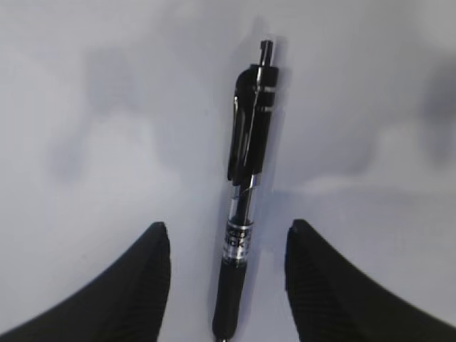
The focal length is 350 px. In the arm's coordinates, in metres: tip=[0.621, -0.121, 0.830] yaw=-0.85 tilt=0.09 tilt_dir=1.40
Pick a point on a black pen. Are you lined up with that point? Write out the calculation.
Black pen: pixel (246, 184)
Where the gripper would land: (228, 194)
Error right in the picture ≈ 0.007 m
Error up in the picture ≈ 0.005 m
Picture right, in the arm's axes = (cos(yaw), sin(yaw)) = (cos(-0.85), sin(-0.85)) = (0.660, -0.751)
Picture up, in the arm's axes = (-sin(yaw), cos(yaw)) = (0.751, 0.660)
Move = error right × picture right + error up × picture up = 0.007 × (0.660, -0.751) + 0.005 × (0.751, 0.660) = (0.008, -0.002) m
Target = tip + move = (0.621, -0.121) + (0.008, -0.002) = (0.629, -0.123) m
Length of the move = √(0.008² + (-0.002)²) = 0.008 m
Lined up (within 0.02 m)? 0.008 < 0.02, so yes
